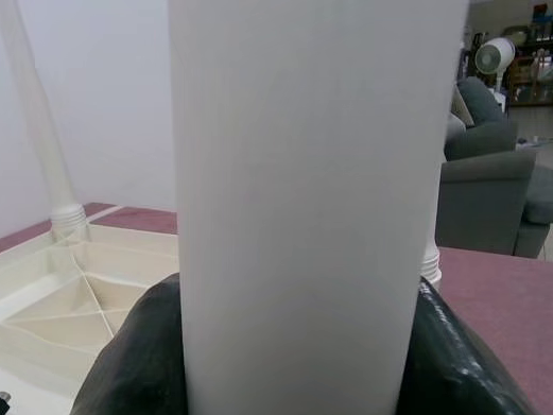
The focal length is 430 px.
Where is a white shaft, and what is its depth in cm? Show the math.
Pixel: (310, 106)
Edge pixels: (179, 232), (426, 232)
Size in the image = 426 - 179 = 247 px
True size ≈ 3.3 cm
Distance from the camera = focal length * true size / size in the image = 430 * 3.3 / 247 = 5.7 cm
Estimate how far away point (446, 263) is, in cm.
50.5
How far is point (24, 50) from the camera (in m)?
0.533
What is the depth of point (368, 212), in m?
0.055
